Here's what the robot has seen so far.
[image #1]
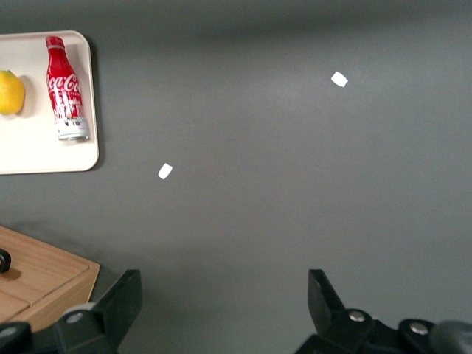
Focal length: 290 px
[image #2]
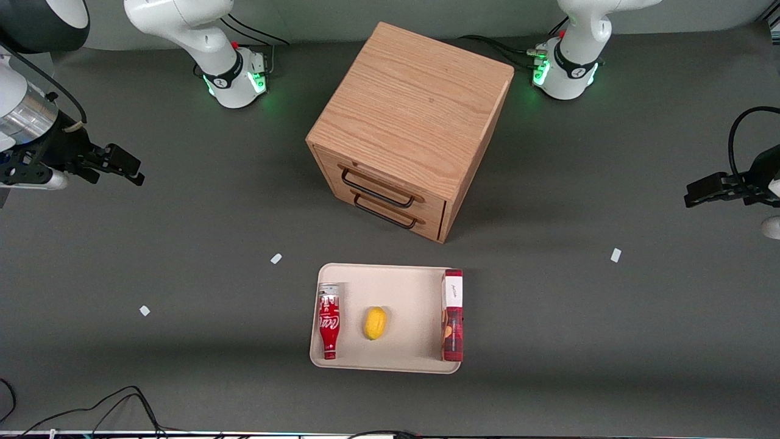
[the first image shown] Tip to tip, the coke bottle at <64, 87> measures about 19 cm.
